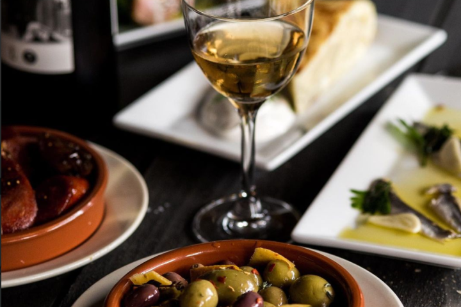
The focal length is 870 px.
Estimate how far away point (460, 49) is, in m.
0.903
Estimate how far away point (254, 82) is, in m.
0.487
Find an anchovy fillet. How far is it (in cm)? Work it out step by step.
Pixel: (424, 220)
Opposite edges: (371, 185), (458, 237)
Size in pixels = sqrt((458 - 371)^2 + (237 - 185)^2) = 101 px
Actual size: about 6.2 cm
Depth = focal length * actual size / size in pixels = 870 * 6.2 / 101 = 53.4 cm
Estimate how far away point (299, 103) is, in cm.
70.7
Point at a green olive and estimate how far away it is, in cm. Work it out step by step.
Pixel: (230, 284)
Opposite edges: (199, 277), (257, 288)
Size in pixels = sqrt((257 - 199)^2 + (288 - 277)^2) = 59 px
Actual size: about 2.9 cm
Depth = focal length * actual size / size in pixels = 870 * 2.9 / 59 = 42.8 cm
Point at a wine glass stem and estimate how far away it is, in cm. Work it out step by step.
Pixel: (248, 165)
Opposite edges: (246, 105), (248, 219)
Size in pixels = sqrt((248 - 246)^2 + (219 - 105)^2) = 114 px
Actual size: about 7.2 cm
Depth = focal length * actual size / size in pixels = 870 * 7.2 / 114 = 54.9 cm
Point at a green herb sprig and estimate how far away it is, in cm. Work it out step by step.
Pixel: (423, 138)
Opposite edges: (392, 130), (444, 142)
Size in pixels = sqrt((444 - 392)^2 + (142 - 130)^2) = 53 px
Actual size: about 3.9 cm
Depth = focal length * actual size / size in pixels = 870 * 3.9 / 53 = 64.0 cm
